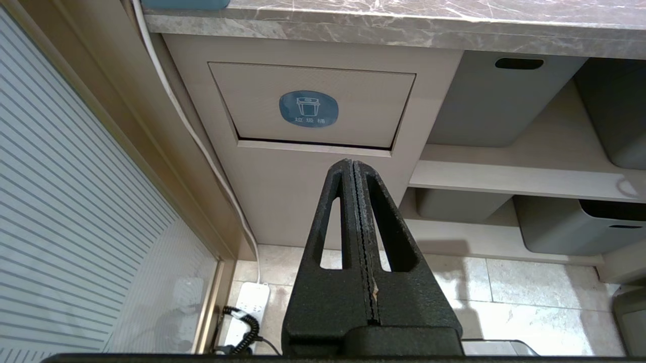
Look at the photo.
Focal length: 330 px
Of the power strip at column 249, row 308 and the spot at pixel column 548, row 169, the one sitting further away is the power strip at column 249, row 308.
Comparing the spot at pixel column 389, row 28 with the spot at pixel column 447, row 61, the nearer to the camera is the spot at pixel column 389, row 28.
Relative to the camera, the spot at pixel column 137, row 89 sits at a depth of forty-seven centimetres.
Measured point to point, the spot at pixel column 74, row 62 and the power strip at column 249, row 308 are eighty-two centimetres apart.
The z-distance from the camera to the spot at pixel column 74, row 62 is thirty-nine centimetres.
The spot at pixel column 592, row 160 has a depth from the camera of seventy-eight centimetres.
